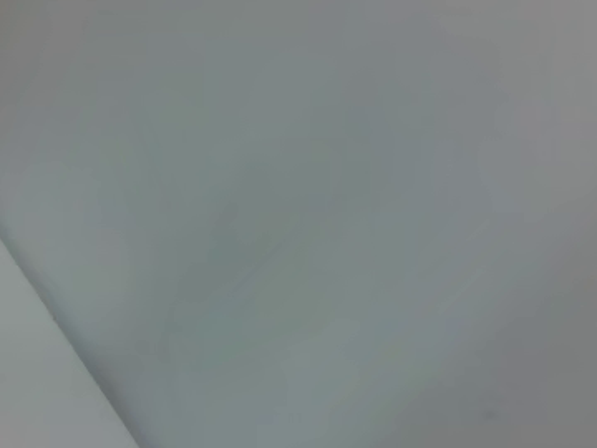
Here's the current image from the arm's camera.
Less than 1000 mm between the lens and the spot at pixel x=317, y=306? Yes
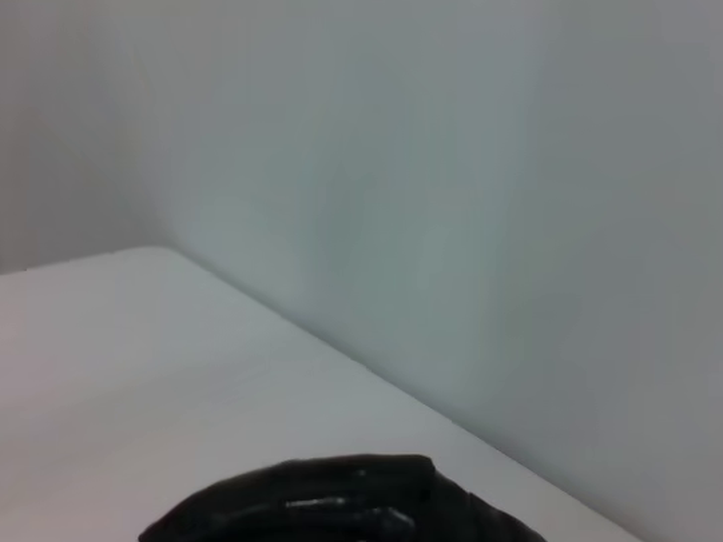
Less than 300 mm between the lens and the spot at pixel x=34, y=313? No
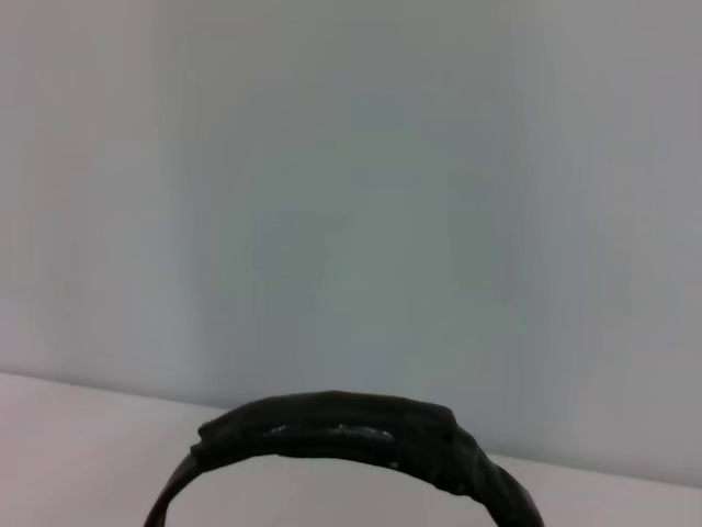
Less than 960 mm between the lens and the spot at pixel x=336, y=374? Yes
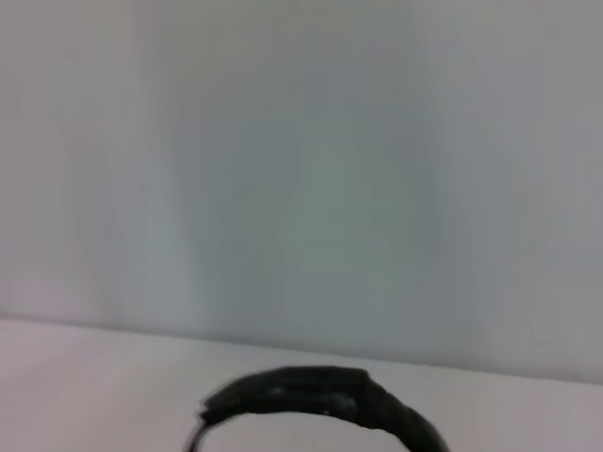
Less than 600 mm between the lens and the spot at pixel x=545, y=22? Yes
